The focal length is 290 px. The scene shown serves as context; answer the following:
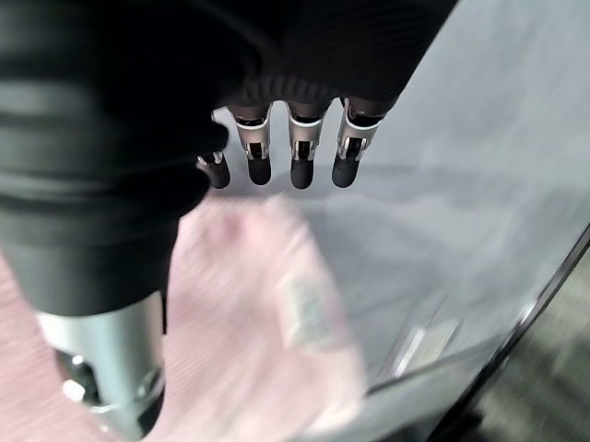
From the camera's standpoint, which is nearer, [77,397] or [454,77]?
[77,397]

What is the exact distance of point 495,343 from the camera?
680 mm

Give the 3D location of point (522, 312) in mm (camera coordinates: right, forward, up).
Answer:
(527, 634, -170)

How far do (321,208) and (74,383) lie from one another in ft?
0.74

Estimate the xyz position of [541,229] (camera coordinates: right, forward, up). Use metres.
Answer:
(0.415, 0.462, 0.008)

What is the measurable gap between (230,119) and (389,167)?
158 mm

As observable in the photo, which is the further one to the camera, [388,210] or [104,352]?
[388,210]

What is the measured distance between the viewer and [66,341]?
0.210 ft

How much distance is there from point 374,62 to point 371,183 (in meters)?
0.20

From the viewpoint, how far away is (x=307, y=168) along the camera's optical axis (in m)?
0.17

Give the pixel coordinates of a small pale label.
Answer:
(309,314)

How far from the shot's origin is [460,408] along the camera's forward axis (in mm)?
806

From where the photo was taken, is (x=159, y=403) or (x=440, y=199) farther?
(x=440, y=199)

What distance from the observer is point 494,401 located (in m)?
0.73

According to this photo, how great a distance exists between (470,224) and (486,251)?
9.1cm

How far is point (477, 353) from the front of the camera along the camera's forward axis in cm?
67.1

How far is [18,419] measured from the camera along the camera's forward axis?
0.19m

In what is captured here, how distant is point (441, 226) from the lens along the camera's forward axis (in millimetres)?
357
